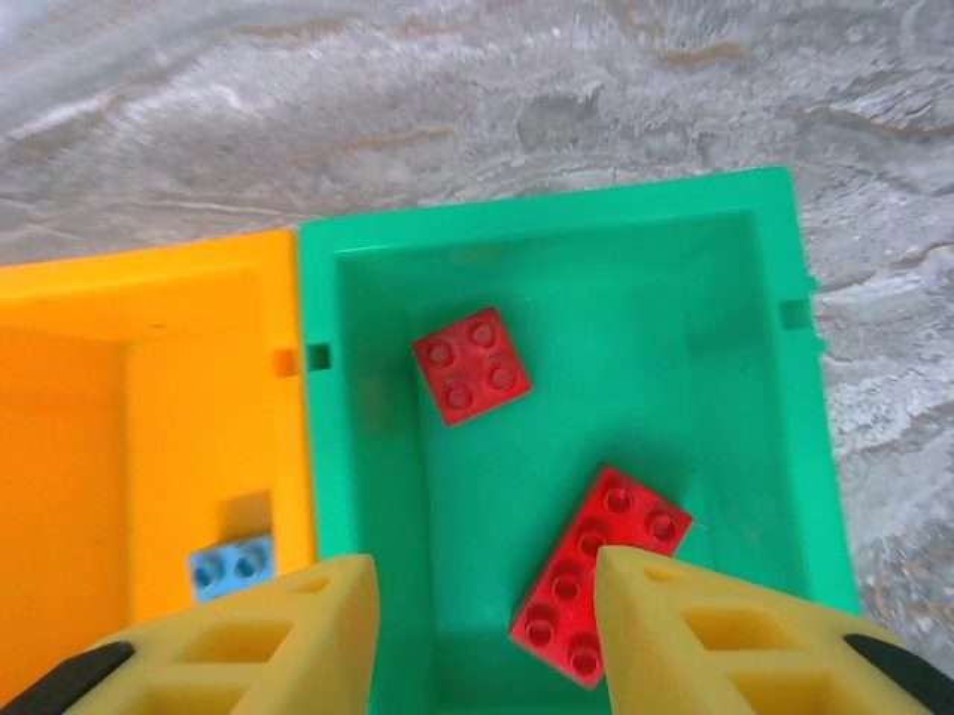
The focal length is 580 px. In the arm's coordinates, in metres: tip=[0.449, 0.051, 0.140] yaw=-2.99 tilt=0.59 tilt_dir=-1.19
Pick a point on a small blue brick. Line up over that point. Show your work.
Small blue brick: pixel (230, 566)
Going straight down, the gripper lands at: (533, 499)
Gap right in the image ≈ -0.104 m
Gap up in the image ≈ -0.021 m
Image right, in the arm's axes = (cos(yaw), sin(yaw)) = (cos(-2.99), sin(-2.99)) = (-0.989, -0.151)
Image up, in the arm's axes = (-sin(yaw), cos(yaw)) = (0.151, -0.989)
Move = gap right * image right + gap up * image up = -0.104 * (-0.989, -0.151) + (-0.021) * (0.151, -0.989) = (0.100, 0.036) m
Target = tip + move = (0.449, 0.051) + (0.100, 0.036) = (0.549, 0.087) m
Length of the move = sqrt(0.100^2 + 0.036^2) = 0.106 m
Lined up before the move (within 0.02 m)? 0.106 >= 0.02, so no
